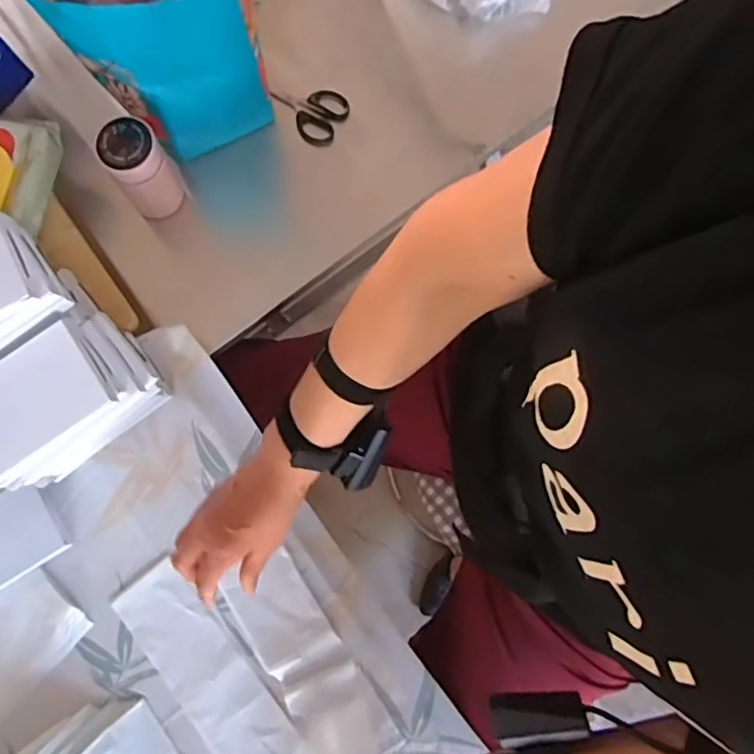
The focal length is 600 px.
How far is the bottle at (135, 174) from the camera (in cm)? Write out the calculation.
Endpoints: (109, 121), (174, 214)
Physical span ≈ 12.7 cm
Span in the image = sqrt((174 - 109)^2 + (214 - 121)^2) = 113 px
Distance = focal length * physical span / span in the image = 600 * 12.7 / 113 = 67.4 cm
